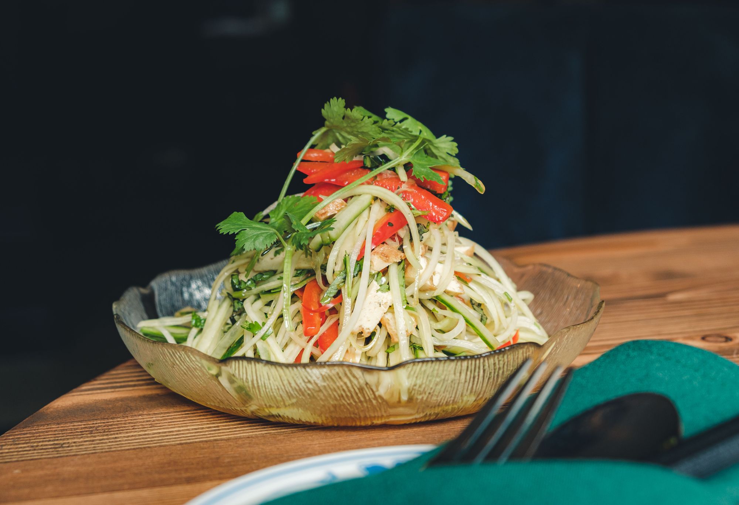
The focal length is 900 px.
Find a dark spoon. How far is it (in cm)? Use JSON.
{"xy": [616, 430], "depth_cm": 31.6}
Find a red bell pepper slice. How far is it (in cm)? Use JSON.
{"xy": [418, 198], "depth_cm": 43.5}
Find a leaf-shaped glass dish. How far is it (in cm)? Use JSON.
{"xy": [353, 379], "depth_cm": 35.0}
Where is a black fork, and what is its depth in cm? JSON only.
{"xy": [510, 421], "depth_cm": 31.9}
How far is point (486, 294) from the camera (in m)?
0.465
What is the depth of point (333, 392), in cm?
35.4
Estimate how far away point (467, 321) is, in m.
0.438
